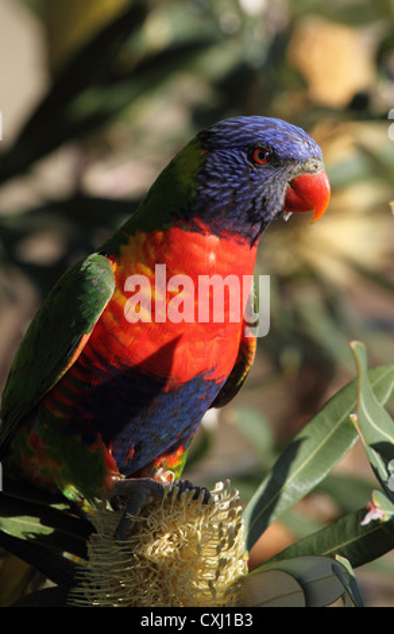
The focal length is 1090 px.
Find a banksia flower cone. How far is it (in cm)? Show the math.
Location: (167, 555)
Opposite edges: (76, 580), (243, 533)
Size in the image = √((243 - 76)² + (580 - 533)²) = 173 px
True size ≈ 7.5 cm
Distance = focal length · true size / size in the image = 1090 · 7.5 / 173 = 47.3 cm
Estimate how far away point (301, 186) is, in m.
0.54
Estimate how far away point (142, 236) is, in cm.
54.2
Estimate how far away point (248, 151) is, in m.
0.54
